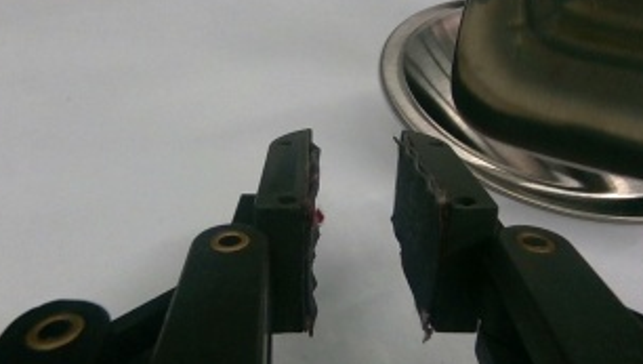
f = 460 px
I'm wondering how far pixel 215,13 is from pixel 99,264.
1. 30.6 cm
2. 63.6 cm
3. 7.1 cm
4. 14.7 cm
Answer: 4. 14.7 cm
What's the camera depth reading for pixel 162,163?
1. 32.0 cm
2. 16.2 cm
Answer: 2. 16.2 cm
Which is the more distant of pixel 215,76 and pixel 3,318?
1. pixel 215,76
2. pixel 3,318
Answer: 1. pixel 215,76
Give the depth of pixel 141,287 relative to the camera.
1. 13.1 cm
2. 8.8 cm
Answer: 1. 13.1 cm
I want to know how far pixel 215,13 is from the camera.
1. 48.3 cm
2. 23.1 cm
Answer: 2. 23.1 cm
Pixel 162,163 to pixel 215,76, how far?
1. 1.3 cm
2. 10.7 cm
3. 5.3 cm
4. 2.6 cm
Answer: 3. 5.3 cm
